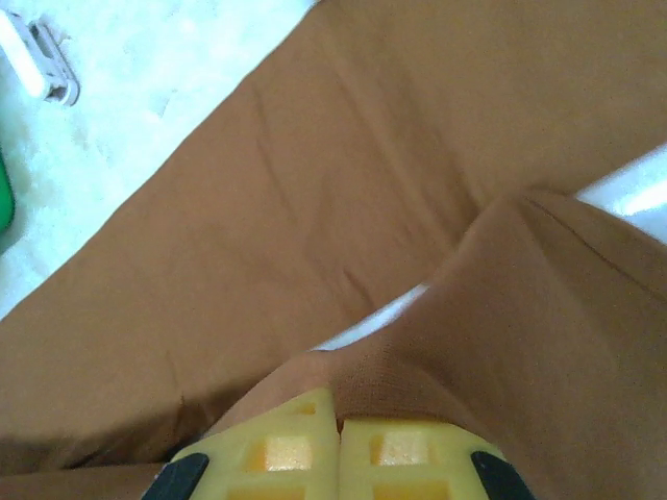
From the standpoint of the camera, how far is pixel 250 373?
1.073ft

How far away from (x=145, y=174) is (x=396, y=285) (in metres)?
0.261

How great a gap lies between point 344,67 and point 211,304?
0.214 m

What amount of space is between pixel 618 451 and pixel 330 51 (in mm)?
276

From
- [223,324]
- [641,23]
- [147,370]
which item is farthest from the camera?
[147,370]

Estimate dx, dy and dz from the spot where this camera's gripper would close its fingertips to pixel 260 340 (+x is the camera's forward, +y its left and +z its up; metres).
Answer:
(0.230, 0.059, -0.032)

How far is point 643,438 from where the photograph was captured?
0.598 feet

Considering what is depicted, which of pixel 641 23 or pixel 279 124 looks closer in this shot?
pixel 641 23

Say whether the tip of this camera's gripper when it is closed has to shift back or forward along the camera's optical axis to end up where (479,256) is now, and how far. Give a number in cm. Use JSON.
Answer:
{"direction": "forward", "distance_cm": 9.8}

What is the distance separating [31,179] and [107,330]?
0.224 m

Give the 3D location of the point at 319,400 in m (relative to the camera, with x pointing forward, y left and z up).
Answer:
(0.083, 0.003, -0.030)

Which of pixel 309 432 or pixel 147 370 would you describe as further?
pixel 147 370

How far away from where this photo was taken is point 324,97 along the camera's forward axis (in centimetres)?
28.0

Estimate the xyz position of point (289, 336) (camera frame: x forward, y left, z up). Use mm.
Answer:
(311, 34, -62)

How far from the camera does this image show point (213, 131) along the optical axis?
333 mm

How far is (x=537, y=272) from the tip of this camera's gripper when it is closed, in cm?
14.4

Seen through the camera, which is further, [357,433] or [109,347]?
[109,347]

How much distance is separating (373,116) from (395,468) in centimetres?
23.5

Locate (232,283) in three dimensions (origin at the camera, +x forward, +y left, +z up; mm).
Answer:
(334, 82, -24)

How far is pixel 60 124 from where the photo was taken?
44.1 cm

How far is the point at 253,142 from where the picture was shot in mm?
314

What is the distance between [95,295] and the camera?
0.419m

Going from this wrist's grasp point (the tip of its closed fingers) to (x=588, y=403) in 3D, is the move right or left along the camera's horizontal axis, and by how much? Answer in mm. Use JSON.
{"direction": "right", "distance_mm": 115}

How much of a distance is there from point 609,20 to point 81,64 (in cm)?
45.2

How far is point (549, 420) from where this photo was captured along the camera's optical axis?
181 mm

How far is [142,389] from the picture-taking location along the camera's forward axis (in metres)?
0.377

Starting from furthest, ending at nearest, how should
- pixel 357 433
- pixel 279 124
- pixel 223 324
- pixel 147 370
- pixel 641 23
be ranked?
pixel 147 370 → pixel 223 324 → pixel 279 124 → pixel 641 23 → pixel 357 433
